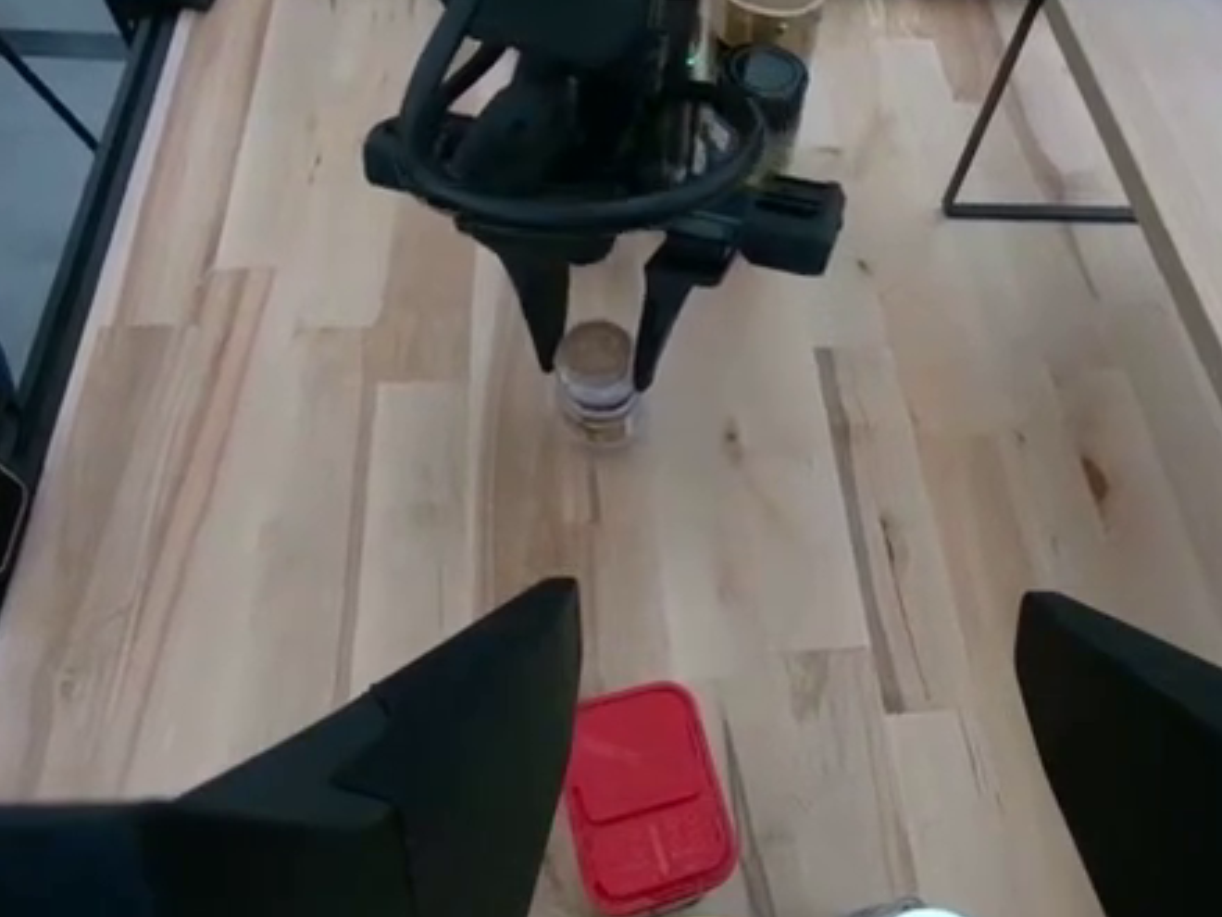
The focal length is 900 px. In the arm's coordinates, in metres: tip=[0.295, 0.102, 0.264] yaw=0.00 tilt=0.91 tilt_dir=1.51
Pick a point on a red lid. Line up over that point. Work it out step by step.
Red lid: at (651, 826)
Spot straight below the gripper: (705, 856)
Offset right in the image ~ -0.017 m
Offset up in the image ~ 0.008 m
Image right, in the arm's axes = (cos(yaw), sin(yaw)) = (cos(0.00), sin(0.00)) = (1.000, 0.000)
Image up, in the arm's axes = (-sin(yaw), cos(yaw)) = (0.000, 1.000)
Move = offset right * image right + offset up * image up = -0.017 * (1.000, 0.000) + 0.008 * (0.000, 1.000) = (-0.017, 0.008) m
New position = tip + move = (0.295, 0.102) + (-0.017, 0.008) = (0.278, 0.110) m
Distance to move = sqrt((-0.017)**2 + 0.008**2) = 0.019 m
Lined up already (within 0.02 m)? 0.019 < 0.02, so yes
